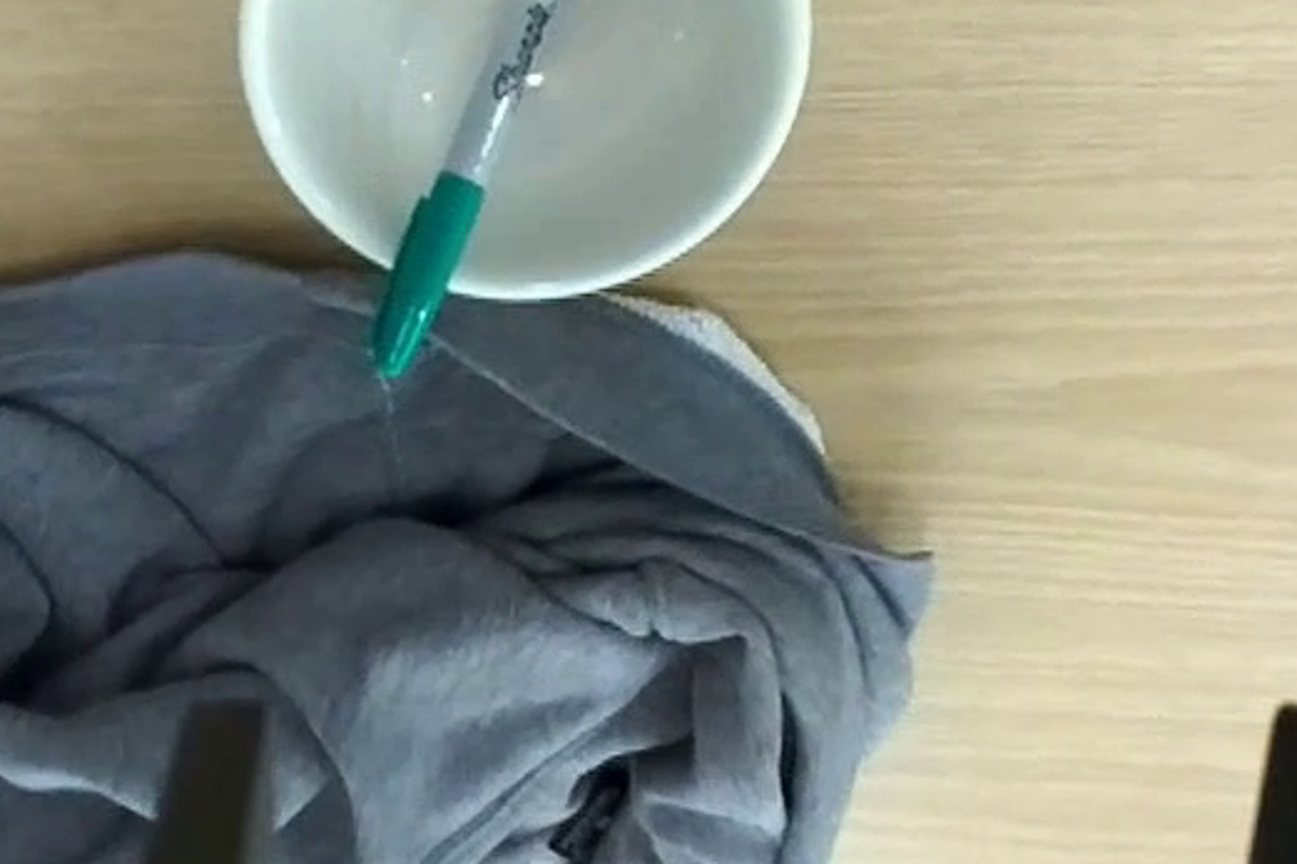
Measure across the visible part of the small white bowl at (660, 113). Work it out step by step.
Actual size: about 13.2 cm
Edges: (240, 29), (810, 29)
Size in the image = 810 - 240 = 570 px
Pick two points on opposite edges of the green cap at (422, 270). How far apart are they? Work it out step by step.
Actual size: about 5.1 cm
Edges: (383, 374), (458, 178)
Size in the image = sqrt((458 - 383)^2 + (374 - 178)^2) = 210 px
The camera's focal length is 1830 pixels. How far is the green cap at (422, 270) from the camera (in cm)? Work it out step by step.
Distance from the camera = focal length * actual size / size in the image = 1830 * 5.1 / 210 = 44.4 cm
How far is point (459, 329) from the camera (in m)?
0.50
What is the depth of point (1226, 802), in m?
0.67
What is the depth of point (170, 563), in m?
0.57
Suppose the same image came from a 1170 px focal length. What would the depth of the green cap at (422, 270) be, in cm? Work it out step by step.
Distance from the camera = focal length * actual size / size in the image = 1170 * 5.1 / 210 = 28.4 cm
